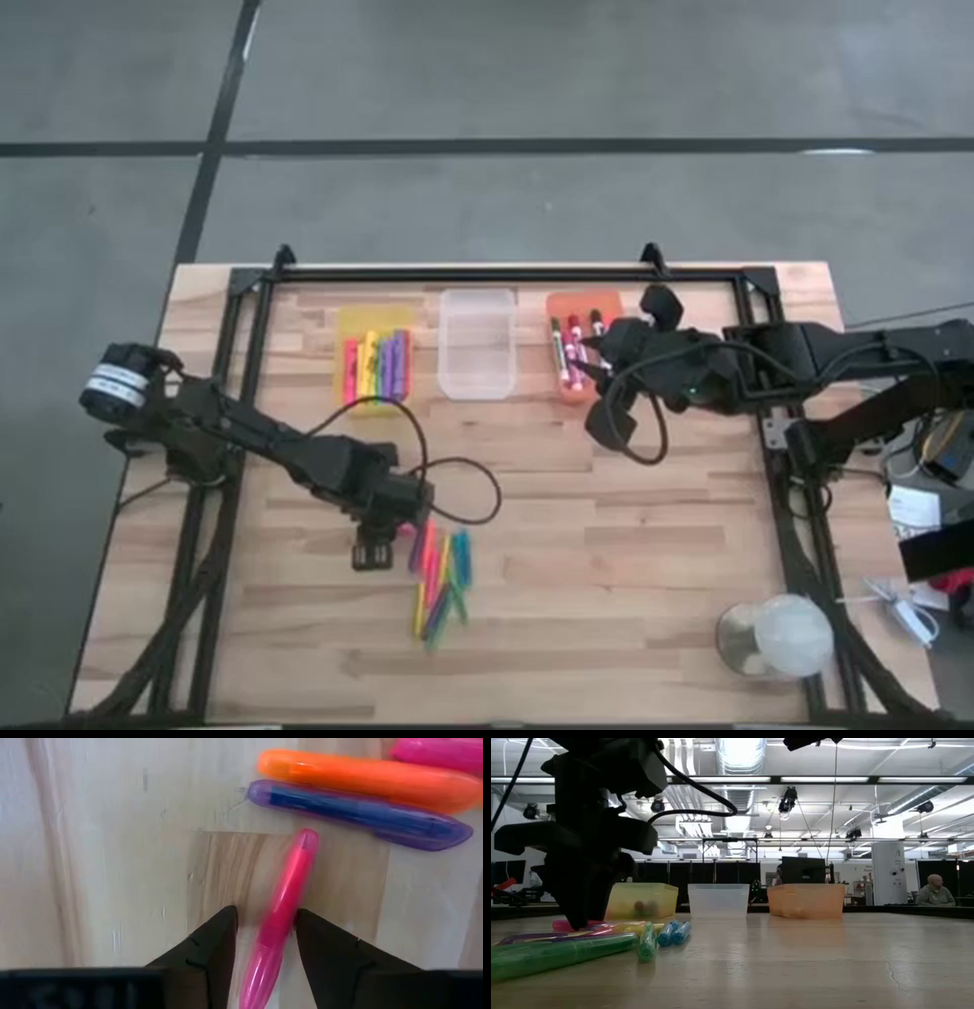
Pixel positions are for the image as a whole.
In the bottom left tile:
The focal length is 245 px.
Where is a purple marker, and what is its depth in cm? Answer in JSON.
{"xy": [362, 810], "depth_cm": 7.8}
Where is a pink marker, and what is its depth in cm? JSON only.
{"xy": [285, 901], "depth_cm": 8.7}
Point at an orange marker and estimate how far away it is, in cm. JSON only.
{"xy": [362, 775], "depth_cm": 7.8}
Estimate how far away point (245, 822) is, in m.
0.083
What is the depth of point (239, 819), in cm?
8.2
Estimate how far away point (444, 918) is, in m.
0.097
